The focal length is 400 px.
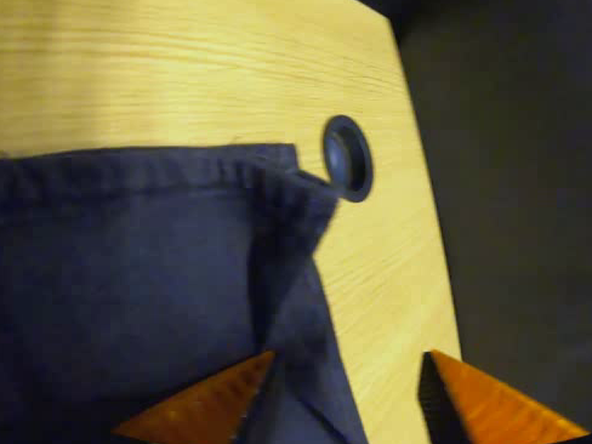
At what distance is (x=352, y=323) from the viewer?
0.635ft

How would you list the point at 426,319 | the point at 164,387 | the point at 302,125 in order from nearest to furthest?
1. the point at 164,387
2. the point at 302,125
3. the point at 426,319

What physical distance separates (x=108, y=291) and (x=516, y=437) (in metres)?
0.114

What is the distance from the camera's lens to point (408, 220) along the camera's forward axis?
269 mm

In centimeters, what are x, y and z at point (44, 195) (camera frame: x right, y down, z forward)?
(-6.3, -0.6, 8.2)

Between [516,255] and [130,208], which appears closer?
[130,208]

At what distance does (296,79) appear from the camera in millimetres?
186

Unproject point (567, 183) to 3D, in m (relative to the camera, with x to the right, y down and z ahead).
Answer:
(0.193, -0.030, 0.228)

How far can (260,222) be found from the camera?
0.138 metres

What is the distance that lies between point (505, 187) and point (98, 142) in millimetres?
272

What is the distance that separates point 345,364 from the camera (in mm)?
183

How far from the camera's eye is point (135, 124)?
0.370 ft

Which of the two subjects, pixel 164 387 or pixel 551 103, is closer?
pixel 164 387

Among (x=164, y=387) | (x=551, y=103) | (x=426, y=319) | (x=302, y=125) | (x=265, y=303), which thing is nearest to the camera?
(x=164, y=387)

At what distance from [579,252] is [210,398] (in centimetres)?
27.2

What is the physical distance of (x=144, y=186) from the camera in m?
0.105

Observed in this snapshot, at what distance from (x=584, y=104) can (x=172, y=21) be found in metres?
0.258

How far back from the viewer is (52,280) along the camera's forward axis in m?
0.083

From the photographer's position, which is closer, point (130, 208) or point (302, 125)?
point (130, 208)

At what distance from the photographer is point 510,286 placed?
28.2 cm

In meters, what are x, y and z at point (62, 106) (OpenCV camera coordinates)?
(-0.069, -0.036, 0.093)

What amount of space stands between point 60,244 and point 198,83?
0.085 metres

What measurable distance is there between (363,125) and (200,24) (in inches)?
5.25
